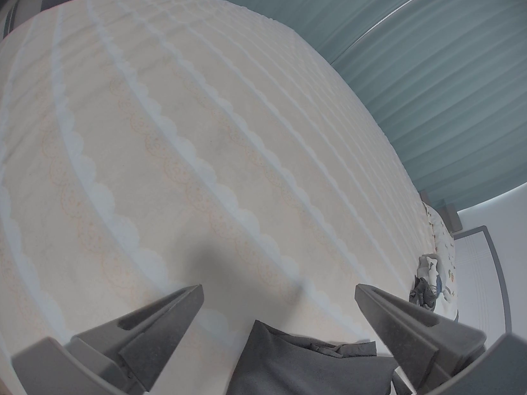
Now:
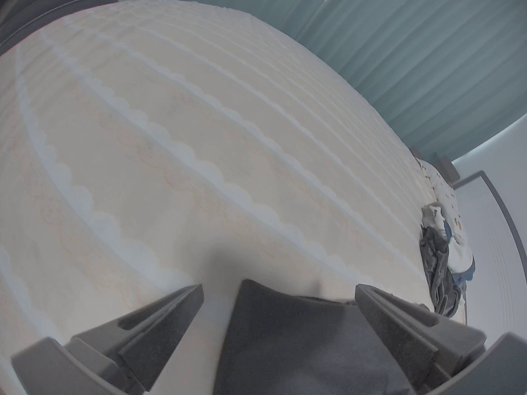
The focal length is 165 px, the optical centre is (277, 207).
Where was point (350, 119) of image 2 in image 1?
[371, 164]
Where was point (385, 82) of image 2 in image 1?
[409, 123]
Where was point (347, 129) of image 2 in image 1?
[367, 175]
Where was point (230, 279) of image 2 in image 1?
[252, 321]
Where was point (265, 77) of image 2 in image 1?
[304, 114]
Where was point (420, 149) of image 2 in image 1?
[429, 194]
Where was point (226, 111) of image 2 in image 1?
[267, 154]
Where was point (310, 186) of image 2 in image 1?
[327, 239]
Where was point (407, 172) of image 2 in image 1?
[412, 219]
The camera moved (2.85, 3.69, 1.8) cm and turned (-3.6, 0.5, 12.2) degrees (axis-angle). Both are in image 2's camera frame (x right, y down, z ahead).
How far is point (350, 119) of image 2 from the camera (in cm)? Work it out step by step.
Same point in image 1: (371, 164)
Lens distortion: too large to triangulate
Depth ≈ 39.1 cm
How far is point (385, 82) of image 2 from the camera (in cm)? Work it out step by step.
Same point in image 1: (409, 123)
Lens distortion: too large to triangulate
Depth ≈ 91.8 cm
